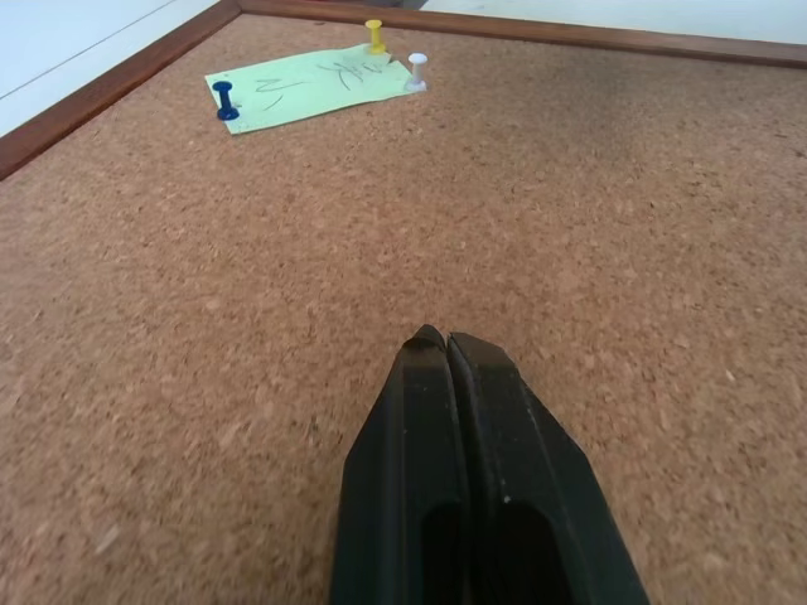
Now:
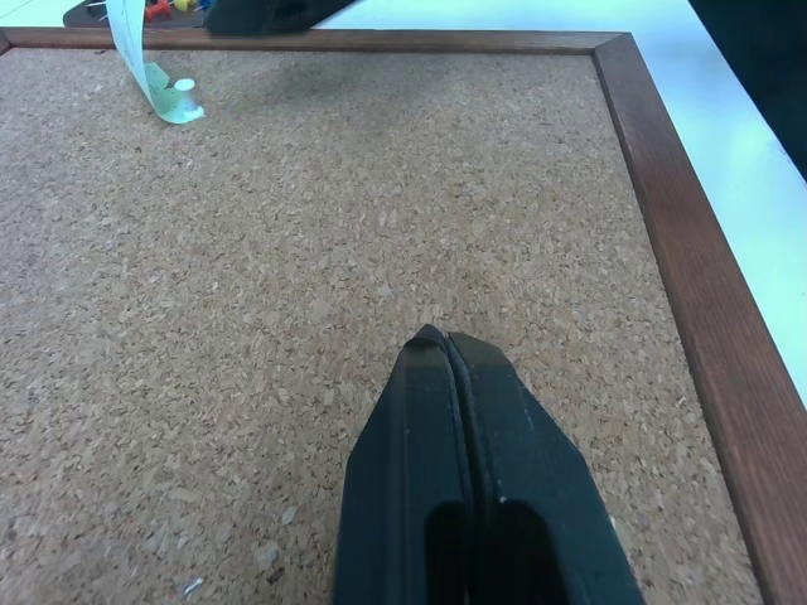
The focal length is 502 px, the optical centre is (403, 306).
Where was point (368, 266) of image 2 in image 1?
[611, 248]
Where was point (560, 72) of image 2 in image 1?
[789, 85]
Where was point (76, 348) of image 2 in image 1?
[341, 280]
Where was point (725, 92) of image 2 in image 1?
out of view
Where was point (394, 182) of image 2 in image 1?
[625, 173]
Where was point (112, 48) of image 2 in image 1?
[330, 20]
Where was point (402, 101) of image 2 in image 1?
[622, 98]
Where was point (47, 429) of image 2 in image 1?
[327, 345]
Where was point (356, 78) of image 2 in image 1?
[570, 71]
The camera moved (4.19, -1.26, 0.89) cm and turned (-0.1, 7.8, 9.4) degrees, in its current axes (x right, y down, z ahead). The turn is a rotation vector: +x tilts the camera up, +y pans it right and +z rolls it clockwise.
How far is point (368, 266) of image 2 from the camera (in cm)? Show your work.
Same point in image 1: (611, 248)
Lens distortion: small
With the camera's turn undone = (611, 248) rotated by (0.1, -7.8, -9.4) degrees = (524, 223)
Parallax in x = 524 − 368 = 156 px
Pixels from centre = 524 − 403 = 121 px
Depth = (focal length × move right − pixels from centre × move ahead) / parallax = (502 × 4.19 − 121 × 0.89) / 156 = (2103.38 − 107.69) / 156 = 1995.69 / 156 = 12.8 cm
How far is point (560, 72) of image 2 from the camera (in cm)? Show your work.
Same point in image 1: (789, 85)
Lens distortion: small
With the camera's turn undone = (789, 85) rotated by (0.1, -7.8, -9.4) degrees = (654, 52)
Parallax in x = 654 − 560 = 94 px
Pixels from centre = 654 − 403 = 251 px
Depth = (focal length × move right − pixels from centre × move ahead) / parallax = (502 × 4.19 − 251 × 0.89) / 94 = (2103.38 − 223.39) / 94 = 1879.99 / 94 = 20.0 cm
